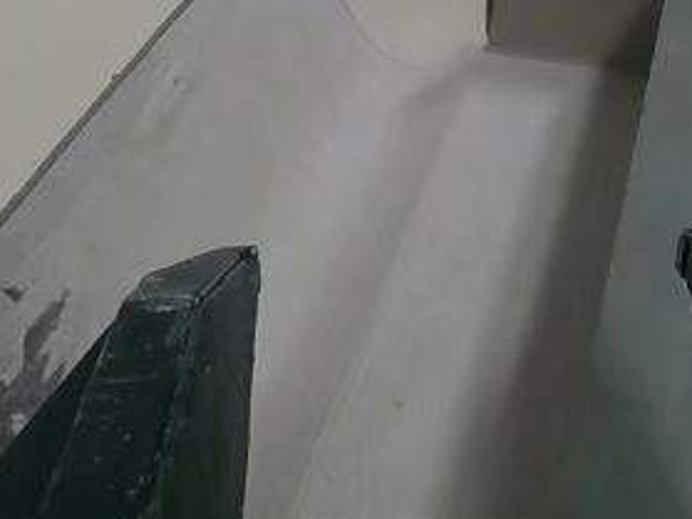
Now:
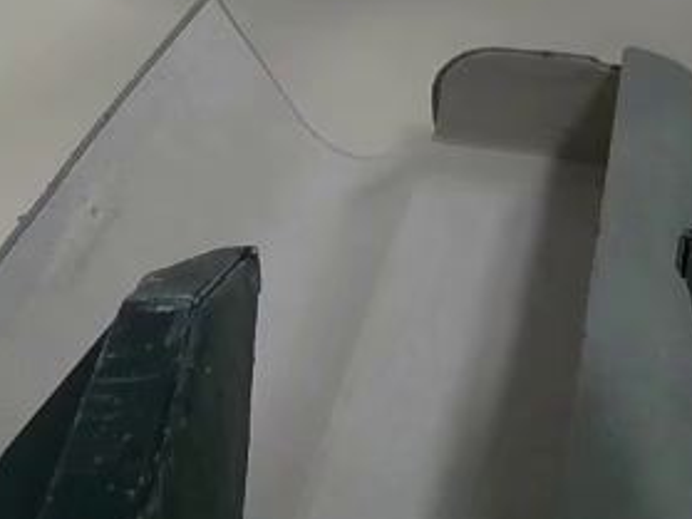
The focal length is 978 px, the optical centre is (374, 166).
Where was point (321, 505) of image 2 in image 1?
[377, 347]
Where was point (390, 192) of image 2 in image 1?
[446, 94]
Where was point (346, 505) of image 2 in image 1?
[399, 348]
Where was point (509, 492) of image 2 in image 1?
[550, 341]
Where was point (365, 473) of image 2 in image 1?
[418, 322]
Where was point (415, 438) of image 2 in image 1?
[464, 296]
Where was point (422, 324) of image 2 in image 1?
[473, 204]
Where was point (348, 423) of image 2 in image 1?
[403, 282]
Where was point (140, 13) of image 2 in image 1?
out of view
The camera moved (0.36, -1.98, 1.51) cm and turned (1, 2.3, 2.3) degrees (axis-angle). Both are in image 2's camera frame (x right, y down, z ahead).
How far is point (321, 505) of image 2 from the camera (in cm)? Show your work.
Same point in image 1: (377, 347)
Lens distortion: small
Corrected for the turn = (377, 347) rotated by (-1, -2.3, -2.3) degrees = (345, 365)
Parallax in y = 365 − 505 = -140 px
Pixels from centre = 365 − 166 = 199 px
Depth = (focal length × move down − pixels from centre × move ahead) / parallax = (978 × (-1.98) − 199 × 1.51) / (-140) = (-1936.44 − 300.49) / (-140) = -2236.93 / (-140) = 16.0 cm
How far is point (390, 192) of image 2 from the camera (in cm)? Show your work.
Same point in image 1: (446, 94)
Lens distortion: small
Corrected for the turn = (446, 94) rotated by (-1, -2.3, -2.3) degrees = (404, 109)
Parallax in y = 109 − 192 = -83 px
Pixels from centre = 109 − 166 = -57 px
Depth = (focal length × move down − pixels from centre × move ahead) / parallax = (978 × (-1.98) − (-57) × 1.51) / (-83) = (-1936.44 − (-86.07)) / (-83) = -1850.37 / (-83) = 22.3 cm
